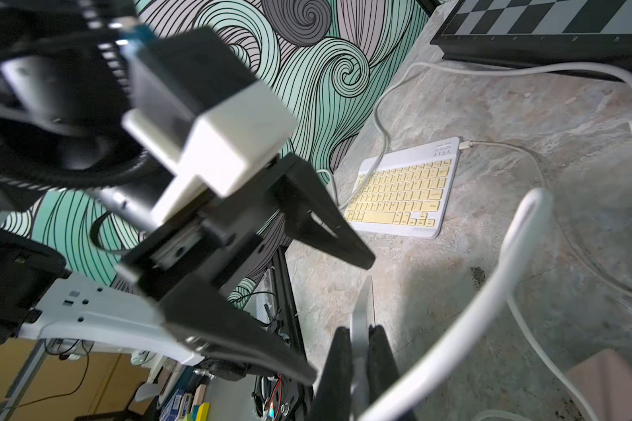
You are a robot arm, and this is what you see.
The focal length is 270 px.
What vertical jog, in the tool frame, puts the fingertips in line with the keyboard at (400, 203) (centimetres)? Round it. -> Down 12 centimetres.
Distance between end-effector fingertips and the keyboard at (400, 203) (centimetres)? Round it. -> 34 centimetres.
